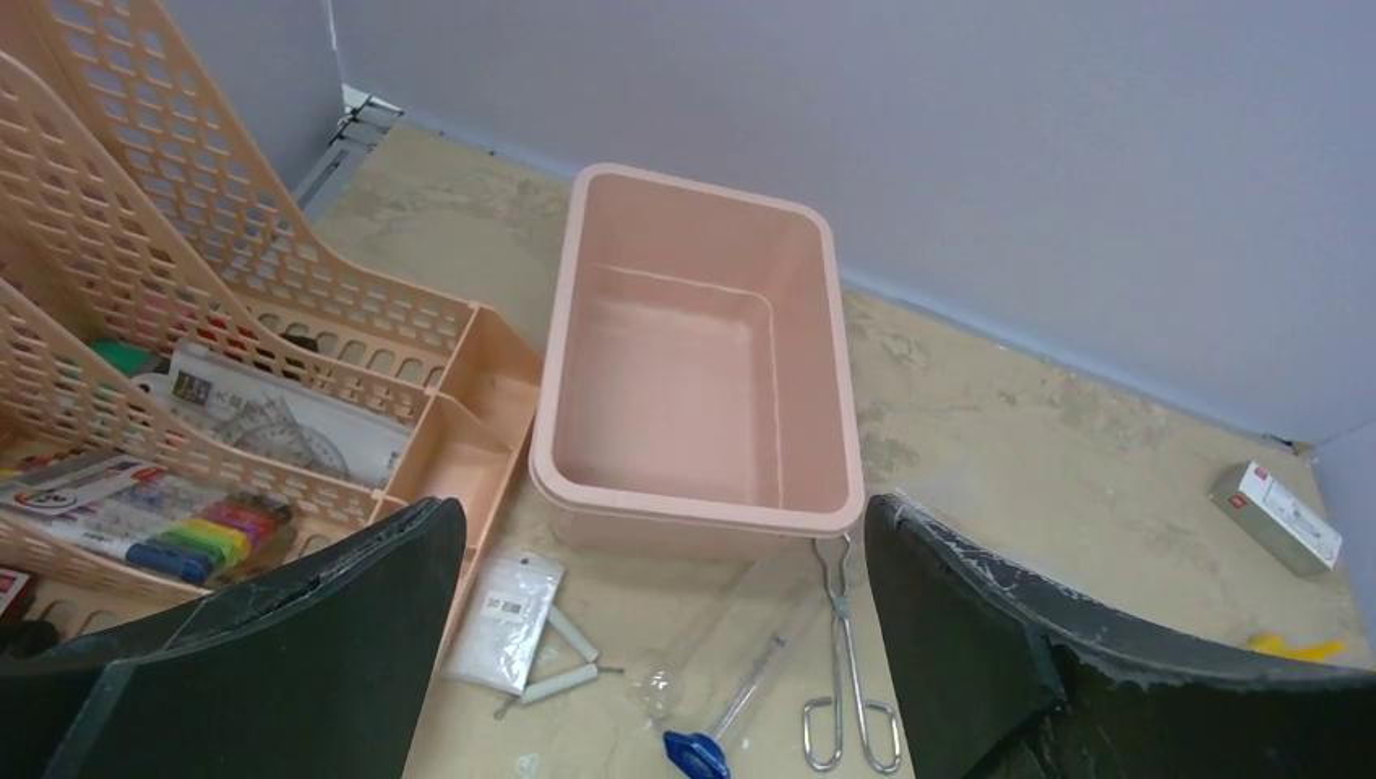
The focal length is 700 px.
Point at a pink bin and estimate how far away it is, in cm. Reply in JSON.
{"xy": [695, 445], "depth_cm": 60.7}
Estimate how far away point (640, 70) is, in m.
0.64
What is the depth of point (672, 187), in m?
0.56
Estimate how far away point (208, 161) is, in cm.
44.3
